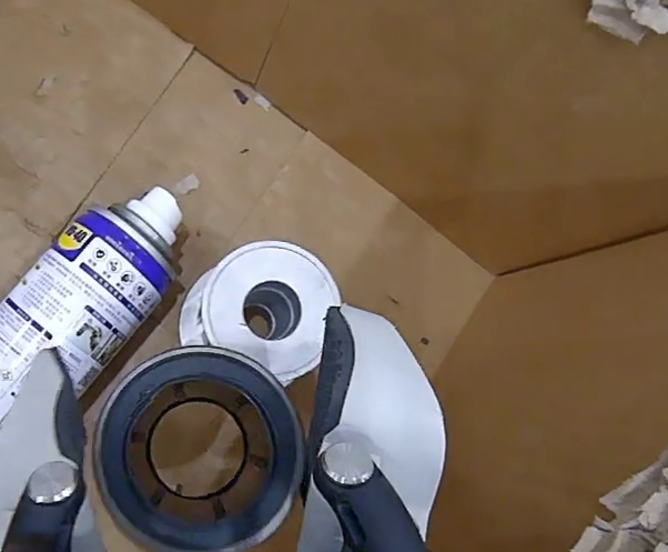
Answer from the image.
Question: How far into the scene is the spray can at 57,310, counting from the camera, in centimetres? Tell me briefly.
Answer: The depth of the spray can at 57,310 is 16.5 cm.

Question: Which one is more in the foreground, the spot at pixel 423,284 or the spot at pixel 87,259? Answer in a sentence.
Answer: Depth-wise, of the spot at pixel 423,284 and the spot at pixel 87,259, the nearer is the spot at pixel 87,259.

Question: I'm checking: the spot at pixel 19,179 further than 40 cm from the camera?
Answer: no

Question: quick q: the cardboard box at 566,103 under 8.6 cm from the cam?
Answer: no

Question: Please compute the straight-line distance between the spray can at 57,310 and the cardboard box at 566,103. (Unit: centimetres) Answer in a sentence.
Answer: The cardboard box at 566,103 lies at a distance from the spray can at 57,310 of about 16.9 cm.

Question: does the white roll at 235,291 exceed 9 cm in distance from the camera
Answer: yes

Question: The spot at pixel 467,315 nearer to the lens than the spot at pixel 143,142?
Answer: no

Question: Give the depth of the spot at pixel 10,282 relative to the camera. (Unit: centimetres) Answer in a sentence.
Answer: Along the camera's viewing axis, the spot at pixel 10,282 is 20.7 cm out.

